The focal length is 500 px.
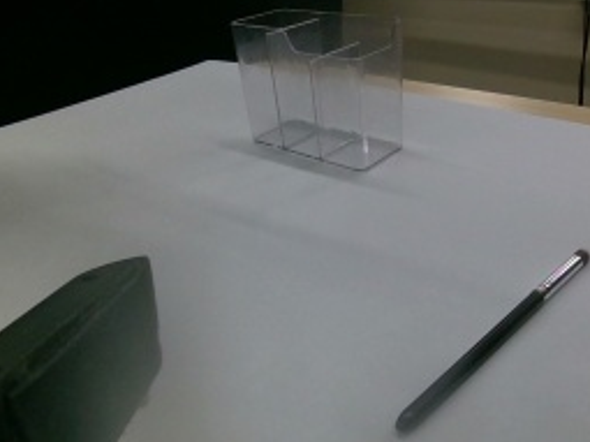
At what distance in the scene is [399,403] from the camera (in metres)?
0.20

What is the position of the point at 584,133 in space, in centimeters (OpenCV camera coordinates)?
(24.0, -7.3, 39.4)

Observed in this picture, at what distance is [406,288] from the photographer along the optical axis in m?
0.26

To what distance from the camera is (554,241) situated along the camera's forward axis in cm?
27.5

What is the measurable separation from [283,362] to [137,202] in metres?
0.20

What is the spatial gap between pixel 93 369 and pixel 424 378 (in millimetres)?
167

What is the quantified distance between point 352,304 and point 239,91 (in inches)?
15.63

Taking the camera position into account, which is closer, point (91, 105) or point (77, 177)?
point (77, 177)

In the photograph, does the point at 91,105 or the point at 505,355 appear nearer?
the point at 505,355

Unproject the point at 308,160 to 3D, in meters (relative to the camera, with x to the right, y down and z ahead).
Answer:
(0.012, -0.048, 0.407)

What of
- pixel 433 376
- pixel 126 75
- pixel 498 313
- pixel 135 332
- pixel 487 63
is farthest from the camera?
pixel 487 63

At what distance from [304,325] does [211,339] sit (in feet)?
0.15

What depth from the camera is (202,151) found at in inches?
17.77

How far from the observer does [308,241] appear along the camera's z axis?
0.31 meters

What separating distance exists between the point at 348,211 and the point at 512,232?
0.346ft

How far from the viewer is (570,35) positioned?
1.31 metres

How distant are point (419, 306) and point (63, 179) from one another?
0.32 metres

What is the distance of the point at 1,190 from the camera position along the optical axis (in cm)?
43.2

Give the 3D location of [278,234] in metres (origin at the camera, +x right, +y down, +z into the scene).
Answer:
(-0.009, 0.009, 0.319)

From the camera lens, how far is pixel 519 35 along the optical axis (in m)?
1.40

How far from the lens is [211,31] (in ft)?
3.89

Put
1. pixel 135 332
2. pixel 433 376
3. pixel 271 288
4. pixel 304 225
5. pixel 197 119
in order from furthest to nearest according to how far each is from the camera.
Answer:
1. pixel 197 119
2. pixel 304 225
3. pixel 271 288
4. pixel 433 376
5. pixel 135 332

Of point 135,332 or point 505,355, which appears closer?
point 135,332
